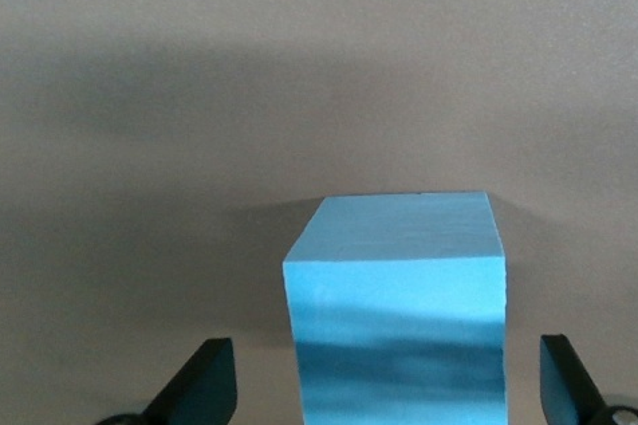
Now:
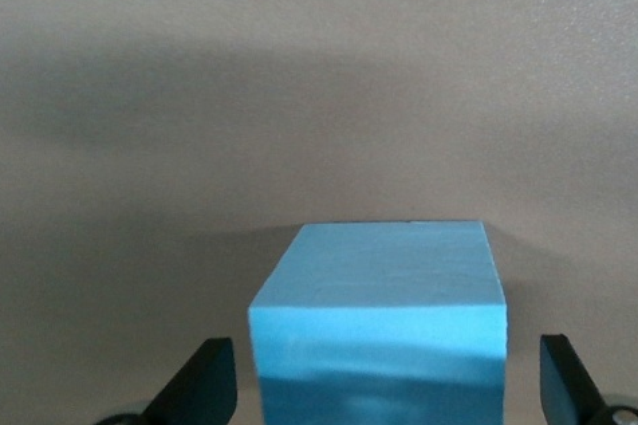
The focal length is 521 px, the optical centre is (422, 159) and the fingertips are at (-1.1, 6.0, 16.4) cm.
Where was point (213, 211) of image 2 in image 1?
[243, 185]
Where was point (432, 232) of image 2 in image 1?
[441, 201]
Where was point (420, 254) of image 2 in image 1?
[430, 218]
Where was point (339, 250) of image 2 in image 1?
[359, 216]
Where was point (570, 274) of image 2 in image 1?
[567, 238]
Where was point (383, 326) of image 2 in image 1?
[397, 276]
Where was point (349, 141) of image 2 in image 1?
[364, 121]
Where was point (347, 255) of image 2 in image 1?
[366, 220]
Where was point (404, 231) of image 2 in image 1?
[415, 200]
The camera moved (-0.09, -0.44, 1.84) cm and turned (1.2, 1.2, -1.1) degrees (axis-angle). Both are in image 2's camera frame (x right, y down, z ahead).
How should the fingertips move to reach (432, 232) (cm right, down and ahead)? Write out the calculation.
In image 1: (441, 201)
Lens distortion: small
With the camera's turn undone = (441, 201) rotated by (-1.2, -1.2, 1.1) degrees = (429, 212)
Disparity in y = 212 − 232 = -20 px
Pixels from centre = 212 − 159 = 53 px
Depth = (focal length × move down − pixels from centre × move ahead) ÷ disparity = (521 × (-0.44) − 53 × 1.84) ÷ (-20) = (-229.24 − 97.52) ÷ (-20) = -326.76 ÷ (-20) = 16.3 cm
Right of the camera = (x − centre x) × depth ÷ focal length = (432 − 422) × 16.3 ÷ 521 = 0.3 cm
Down from the camera = (y − centre y) × depth ÷ focal length = (232 − 159) × 16.3 ÷ 521 = 2.3 cm
Offset = (right, down, depth) − fingertips = (0.3, 2.3, 16.3) − (-1.1, 6.0, 16.4) = (1.4, -3.7, -0.1) cm
If I closed now, would that point be between the fingertips? no
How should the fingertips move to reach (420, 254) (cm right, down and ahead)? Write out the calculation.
In image 1: (430, 218)
Lens distortion: small
With the camera's turn undone = (430, 218) rotated by (-1.2, -1.2, 1.1) degrees = (418, 229)
Disparity in y = 229 − 254 = -25 px
Pixels from centre = 229 − 159 = 70 px
Depth = (focal length × move down − pixels from centre × move ahead) ÷ disparity = (521 × (-0.44) − 70 × 1.84) ÷ (-25) = (-229.24 − 128.8) ÷ (-25) = -358.04 ÷ (-25) = 14.3 cm
Right of the camera = (x − centre x) × depth ÷ focal length = (420 − 422) × 14.3 ÷ 521 = -0.1 cm
Down from the camera = (y − centre y) × depth ÷ focal length = (254 − 159) × 14.3 ÷ 521 = 2.6 cm
Offset = (right, down, depth) − fingertips = (-0.1, 2.6, 14.3) − (-1.1, 6.0, 16.4) = (1.0, -3.4, -2.1) cm
If I closed now, would that point be between the fingertips? no
